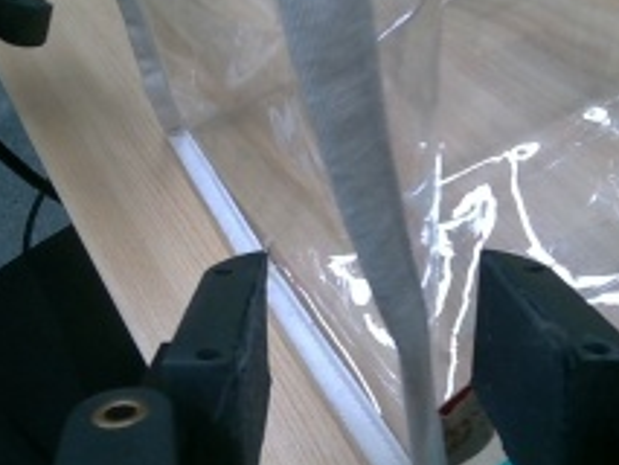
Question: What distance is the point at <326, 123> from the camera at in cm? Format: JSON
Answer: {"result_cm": 10.5}

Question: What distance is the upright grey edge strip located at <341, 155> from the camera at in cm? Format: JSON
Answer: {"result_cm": 10.5}

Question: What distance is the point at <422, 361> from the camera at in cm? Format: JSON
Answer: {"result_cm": 11.9}

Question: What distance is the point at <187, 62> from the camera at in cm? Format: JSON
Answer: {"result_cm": 32.7}

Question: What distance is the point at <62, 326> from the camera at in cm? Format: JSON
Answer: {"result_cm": 35.2}

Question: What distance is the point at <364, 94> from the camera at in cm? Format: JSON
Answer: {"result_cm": 10.2}

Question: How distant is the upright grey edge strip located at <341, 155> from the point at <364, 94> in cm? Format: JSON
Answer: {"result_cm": 1.1}

